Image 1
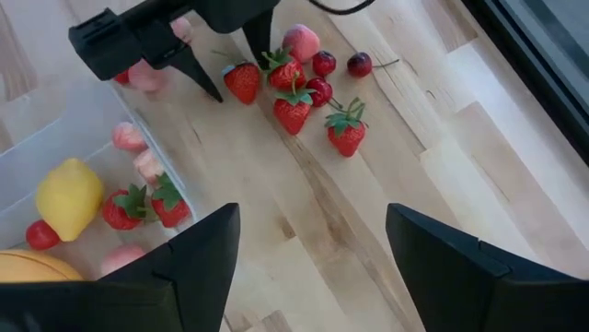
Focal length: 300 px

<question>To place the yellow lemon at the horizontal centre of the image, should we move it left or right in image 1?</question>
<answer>right</answer>
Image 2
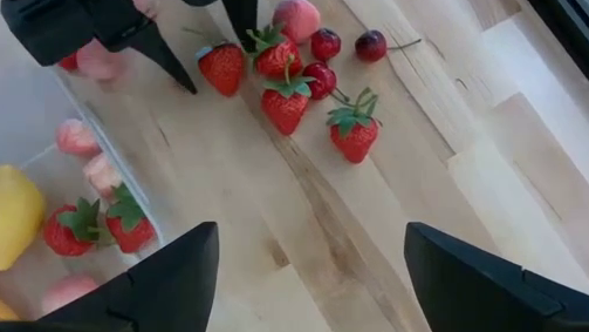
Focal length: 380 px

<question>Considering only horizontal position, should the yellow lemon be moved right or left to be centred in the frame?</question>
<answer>right</answer>
